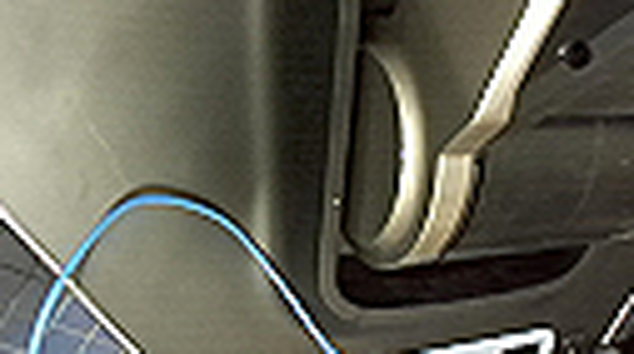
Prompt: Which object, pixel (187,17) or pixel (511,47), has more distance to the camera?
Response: Pixel (187,17).

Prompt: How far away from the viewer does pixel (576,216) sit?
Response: ~228 mm.

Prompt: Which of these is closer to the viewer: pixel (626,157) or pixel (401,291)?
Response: Pixel (626,157).

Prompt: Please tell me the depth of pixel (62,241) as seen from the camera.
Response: ~226 mm.

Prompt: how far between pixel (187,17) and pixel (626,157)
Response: ~228 mm.

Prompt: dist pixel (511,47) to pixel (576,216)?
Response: ~113 mm.

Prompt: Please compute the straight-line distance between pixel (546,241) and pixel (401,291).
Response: ~98 mm.

